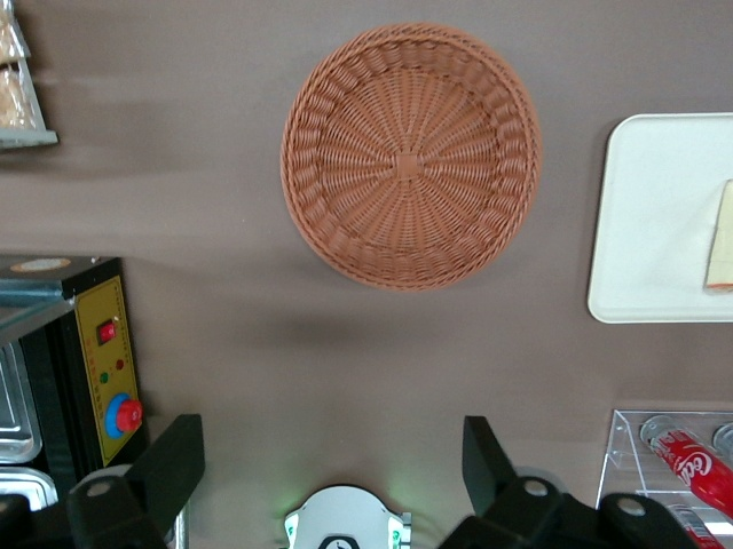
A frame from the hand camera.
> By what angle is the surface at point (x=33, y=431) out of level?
Around 18 deg.
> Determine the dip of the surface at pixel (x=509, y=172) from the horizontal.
Around 58 deg.
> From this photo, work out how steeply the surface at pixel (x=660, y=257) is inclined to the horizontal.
Around 0 deg.
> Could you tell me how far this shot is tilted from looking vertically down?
Around 16 deg.
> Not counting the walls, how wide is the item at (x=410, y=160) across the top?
Around 10.8 in.
